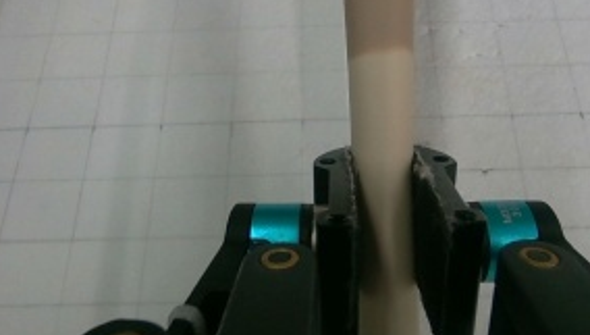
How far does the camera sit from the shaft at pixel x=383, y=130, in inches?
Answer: 3 inches.
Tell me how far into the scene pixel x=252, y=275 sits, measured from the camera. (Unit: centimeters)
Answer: About 7 centimeters from the camera.
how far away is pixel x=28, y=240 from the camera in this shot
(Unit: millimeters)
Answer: I'd estimate 149 millimeters.
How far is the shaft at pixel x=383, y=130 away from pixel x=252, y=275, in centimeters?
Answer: 4 centimeters
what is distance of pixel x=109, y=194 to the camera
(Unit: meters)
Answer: 0.15 meters, roughly.
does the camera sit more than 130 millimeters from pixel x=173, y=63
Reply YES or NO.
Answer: YES.
